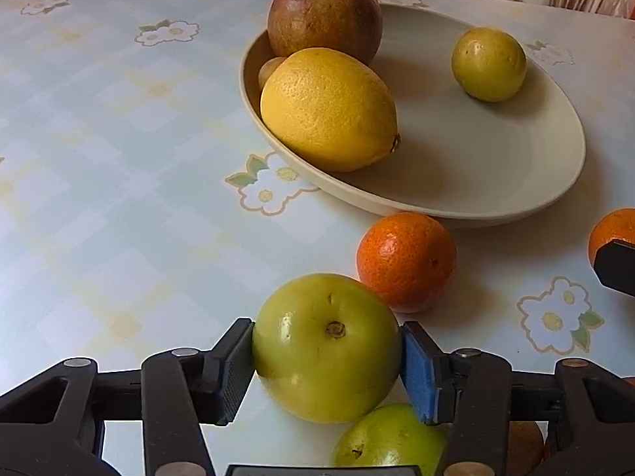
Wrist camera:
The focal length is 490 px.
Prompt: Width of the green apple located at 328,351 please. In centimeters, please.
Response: 4.2cm

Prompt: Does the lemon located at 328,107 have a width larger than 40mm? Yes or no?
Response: Yes

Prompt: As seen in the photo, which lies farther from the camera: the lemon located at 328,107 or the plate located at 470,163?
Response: The plate

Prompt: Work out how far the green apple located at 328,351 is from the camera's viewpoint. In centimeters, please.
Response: 12.9cm

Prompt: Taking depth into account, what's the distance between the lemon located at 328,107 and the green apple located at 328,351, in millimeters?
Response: 107mm

